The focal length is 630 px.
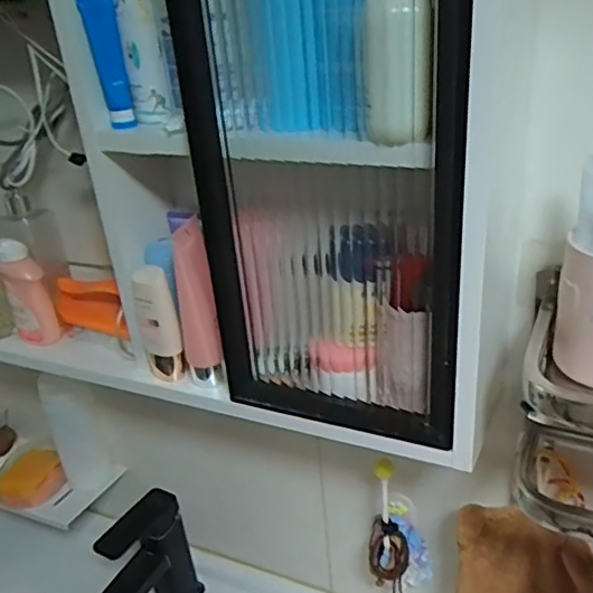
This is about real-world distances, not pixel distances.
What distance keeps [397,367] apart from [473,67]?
0.219 meters

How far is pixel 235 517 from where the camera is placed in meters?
0.915

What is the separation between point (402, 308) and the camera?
453mm

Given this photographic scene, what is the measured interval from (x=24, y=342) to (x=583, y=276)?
553 mm

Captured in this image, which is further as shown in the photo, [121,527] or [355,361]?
[121,527]

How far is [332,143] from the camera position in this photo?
41.8cm

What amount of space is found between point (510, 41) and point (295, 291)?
1.013ft

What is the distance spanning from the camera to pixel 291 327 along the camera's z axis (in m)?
0.650

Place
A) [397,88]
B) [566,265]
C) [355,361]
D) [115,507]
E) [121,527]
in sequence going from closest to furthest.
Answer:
[397,88], [566,265], [355,361], [121,527], [115,507]

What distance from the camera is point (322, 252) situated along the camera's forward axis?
0.598m

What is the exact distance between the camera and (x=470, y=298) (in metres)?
0.416

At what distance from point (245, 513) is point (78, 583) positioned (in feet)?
0.776

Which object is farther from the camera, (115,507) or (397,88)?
(115,507)

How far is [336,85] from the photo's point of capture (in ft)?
1.345

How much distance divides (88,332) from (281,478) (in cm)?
37.9

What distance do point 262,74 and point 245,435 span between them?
0.577 m

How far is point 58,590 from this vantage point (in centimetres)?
82.8

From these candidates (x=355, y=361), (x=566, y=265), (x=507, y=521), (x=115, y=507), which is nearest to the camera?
(x=566, y=265)

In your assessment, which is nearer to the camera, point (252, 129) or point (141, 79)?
point (252, 129)

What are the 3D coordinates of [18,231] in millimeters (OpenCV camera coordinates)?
(-287, -67, 680)

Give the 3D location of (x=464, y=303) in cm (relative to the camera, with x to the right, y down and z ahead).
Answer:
(11.3, 0.5, 41.8)

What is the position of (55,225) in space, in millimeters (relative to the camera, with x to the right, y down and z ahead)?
(-259, -75, 705)

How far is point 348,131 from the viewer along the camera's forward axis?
0.413 meters
